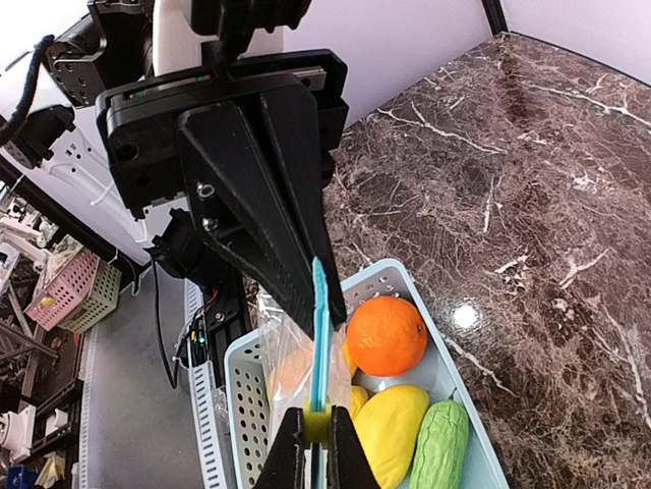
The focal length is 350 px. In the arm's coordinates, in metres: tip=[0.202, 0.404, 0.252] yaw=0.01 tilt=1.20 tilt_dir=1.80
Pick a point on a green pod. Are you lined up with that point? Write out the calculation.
Green pod: pixel (444, 432)
Going straight down, the gripper lands at: (317, 422)
Error right in the picture ≈ 0.002 m
Error up in the picture ≈ 0.018 m (measured in the arm's xy plane; from this camera angle, the point appears below the landing spot)
Picture right, in the arm's axes = (cos(yaw), sin(yaw)) = (cos(0.01), sin(0.01)) = (1.000, 0.010)
Picture up, in the arm's axes = (-sin(yaw), cos(yaw)) = (-0.010, 1.000)
Move = error right × picture right + error up × picture up = 0.002 × (1.000, 0.010) + 0.018 × (-0.010, 1.000) = (0.002, 0.018) m
Goal = tip + move = (0.202, 0.404) + (0.002, 0.018) = (0.204, 0.422) m
Length of the move = √(0.002² + 0.018²) = 0.018 m
Lined up (within 0.02 m)? 0.018 < 0.02, so yes
